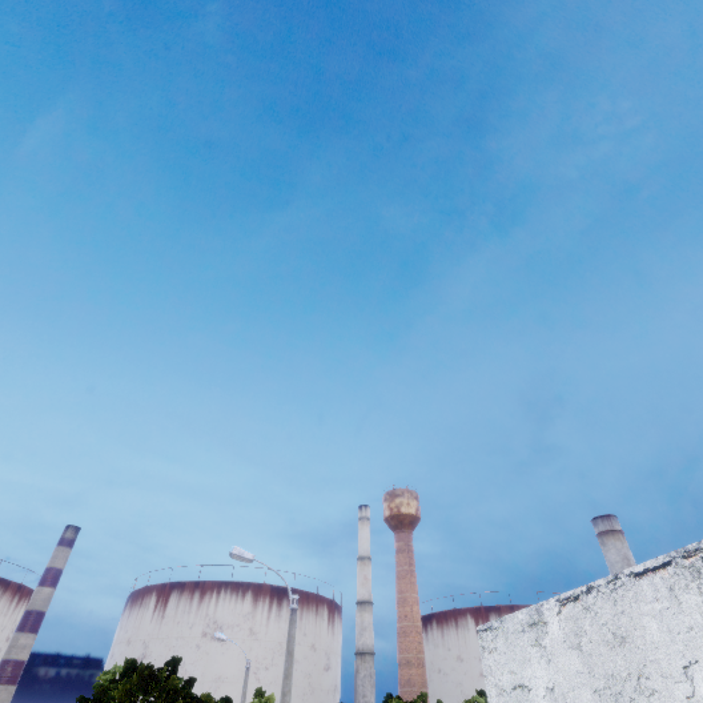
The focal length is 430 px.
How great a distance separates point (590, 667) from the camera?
910 cm

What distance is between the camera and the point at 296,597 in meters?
14.5

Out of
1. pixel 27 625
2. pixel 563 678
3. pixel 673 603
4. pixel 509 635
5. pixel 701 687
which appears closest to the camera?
pixel 701 687

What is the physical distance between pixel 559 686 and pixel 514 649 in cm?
177

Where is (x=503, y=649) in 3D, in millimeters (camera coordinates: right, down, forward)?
(4262, 8296, 11920)

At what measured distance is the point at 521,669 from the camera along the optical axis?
438 inches

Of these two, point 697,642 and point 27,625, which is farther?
point 27,625

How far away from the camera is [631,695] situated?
26.6ft

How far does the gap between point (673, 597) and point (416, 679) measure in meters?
75.8

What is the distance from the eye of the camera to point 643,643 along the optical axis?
8057mm

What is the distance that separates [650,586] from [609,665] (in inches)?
79.7

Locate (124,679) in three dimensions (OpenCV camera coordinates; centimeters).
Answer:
(-1811, 2624, 3444)

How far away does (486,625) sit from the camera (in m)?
12.9

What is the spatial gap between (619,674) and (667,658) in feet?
4.17

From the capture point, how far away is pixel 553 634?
33.7 feet

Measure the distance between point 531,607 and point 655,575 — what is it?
4.06 m

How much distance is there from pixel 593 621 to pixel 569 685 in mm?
1687

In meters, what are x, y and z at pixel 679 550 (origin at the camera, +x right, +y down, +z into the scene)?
(5.97, 3.62, 7.72)

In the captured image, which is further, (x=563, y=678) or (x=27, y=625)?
(x=27, y=625)

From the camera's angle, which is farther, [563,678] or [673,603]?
[563,678]

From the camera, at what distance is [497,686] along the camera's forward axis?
469 inches

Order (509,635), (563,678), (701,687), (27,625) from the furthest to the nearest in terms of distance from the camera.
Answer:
(27,625) → (509,635) → (563,678) → (701,687)

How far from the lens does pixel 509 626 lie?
1187 centimetres
